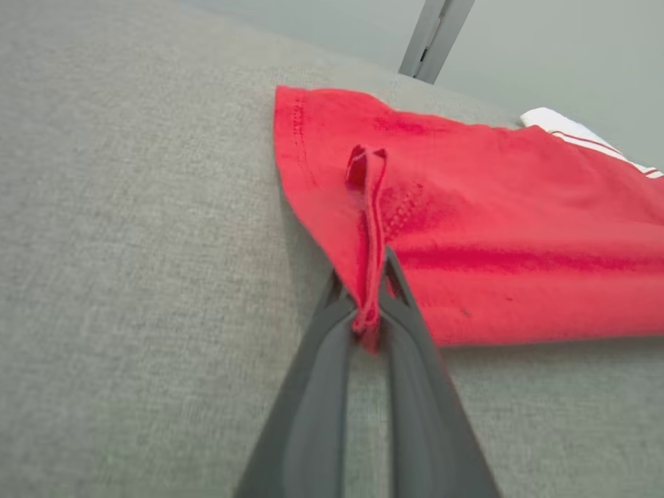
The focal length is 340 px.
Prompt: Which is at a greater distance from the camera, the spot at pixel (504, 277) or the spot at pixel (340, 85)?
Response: The spot at pixel (340, 85).

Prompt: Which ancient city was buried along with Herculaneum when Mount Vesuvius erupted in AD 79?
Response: The Roman city of Pompeii was buried in that eruption.

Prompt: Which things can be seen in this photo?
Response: A piece of red cloth, a white item with red stripes, two dark gripper jaws, a grey surface and a metallic post are in view.

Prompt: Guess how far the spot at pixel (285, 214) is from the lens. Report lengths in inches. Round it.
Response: 7 inches.

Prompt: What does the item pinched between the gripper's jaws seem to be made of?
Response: It seems to be made of soft woven or knitted fabric.

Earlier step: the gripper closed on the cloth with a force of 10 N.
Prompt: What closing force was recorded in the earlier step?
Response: 10 N

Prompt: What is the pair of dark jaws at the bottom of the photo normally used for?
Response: Gripping and holding objects

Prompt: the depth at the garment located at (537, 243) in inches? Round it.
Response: 7 inches.

